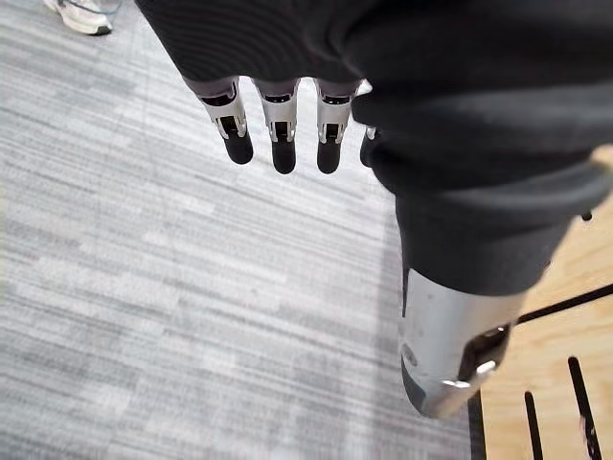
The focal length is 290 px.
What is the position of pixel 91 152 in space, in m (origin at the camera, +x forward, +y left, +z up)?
(0.651, 0.501, 0.192)

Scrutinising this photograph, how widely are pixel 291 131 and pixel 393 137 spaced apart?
0.348 feet

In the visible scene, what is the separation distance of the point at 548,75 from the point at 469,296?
0.05 meters

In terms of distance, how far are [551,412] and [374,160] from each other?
59.7cm

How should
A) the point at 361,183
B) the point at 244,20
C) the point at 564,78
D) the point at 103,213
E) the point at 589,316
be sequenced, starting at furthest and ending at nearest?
1. the point at 361,183
2. the point at 103,213
3. the point at 589,316
4. the point at 244,20
5. the point at 564,78

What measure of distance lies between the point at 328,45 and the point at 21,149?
2.778 ft

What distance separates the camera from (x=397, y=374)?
24.35 inches

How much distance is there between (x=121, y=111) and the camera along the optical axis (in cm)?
72.1

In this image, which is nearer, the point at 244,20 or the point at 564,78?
the point at 564,78

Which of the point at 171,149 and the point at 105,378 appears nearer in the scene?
the point at 105,378

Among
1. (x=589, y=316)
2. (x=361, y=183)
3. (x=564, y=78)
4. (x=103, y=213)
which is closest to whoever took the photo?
(x=564, y=78)

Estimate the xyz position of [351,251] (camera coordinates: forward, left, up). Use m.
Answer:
(0.728, -0.094, -0.032)

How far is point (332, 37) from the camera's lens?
5.9cm

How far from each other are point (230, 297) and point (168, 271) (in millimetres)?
132

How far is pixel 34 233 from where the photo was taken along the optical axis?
544 millimetres

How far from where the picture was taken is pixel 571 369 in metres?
0.43

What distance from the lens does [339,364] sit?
1.933 ft

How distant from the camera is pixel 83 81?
2.408 feet

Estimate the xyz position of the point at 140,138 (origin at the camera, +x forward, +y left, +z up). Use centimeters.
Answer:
(70.1, 42.1, 24.2)

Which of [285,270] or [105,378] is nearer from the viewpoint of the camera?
[105,378]

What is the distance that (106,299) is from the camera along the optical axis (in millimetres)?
525

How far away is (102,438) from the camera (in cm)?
43.9

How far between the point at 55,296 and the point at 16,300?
0.182ft
